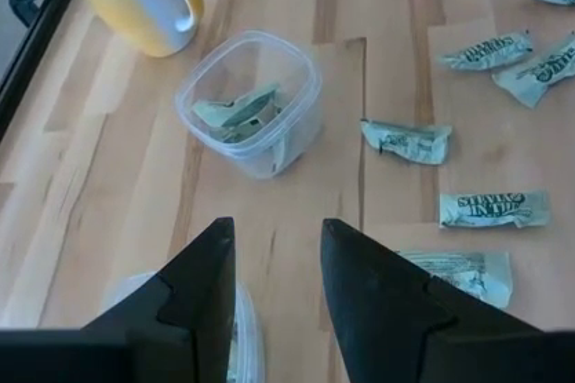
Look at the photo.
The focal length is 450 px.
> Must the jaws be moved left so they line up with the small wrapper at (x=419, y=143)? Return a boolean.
False
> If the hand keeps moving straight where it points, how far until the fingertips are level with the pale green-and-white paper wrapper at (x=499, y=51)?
Still 19.4 cm.
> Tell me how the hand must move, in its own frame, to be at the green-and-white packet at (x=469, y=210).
Shift 11.3 cm right, 5.1 cm down and 11.9 cm forward.
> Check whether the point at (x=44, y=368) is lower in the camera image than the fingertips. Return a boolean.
True.
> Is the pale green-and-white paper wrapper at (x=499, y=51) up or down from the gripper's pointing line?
It's up.
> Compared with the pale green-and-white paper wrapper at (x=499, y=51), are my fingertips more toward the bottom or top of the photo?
The fingertips are closer to the bottom edge than the pale green-and-white paper wrapper at (x=499, y=51).
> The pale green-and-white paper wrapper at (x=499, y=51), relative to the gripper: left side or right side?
Right, judging by the image.
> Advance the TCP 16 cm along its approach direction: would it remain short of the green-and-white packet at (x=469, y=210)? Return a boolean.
False
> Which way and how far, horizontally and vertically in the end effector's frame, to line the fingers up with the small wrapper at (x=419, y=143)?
To center the small wrapper at (x=419, y=143) on the tool axis, the gripper moves 10.0 cm right and 2.8 cm down.
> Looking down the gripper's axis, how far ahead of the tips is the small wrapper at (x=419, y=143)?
Still 16.2 cm.
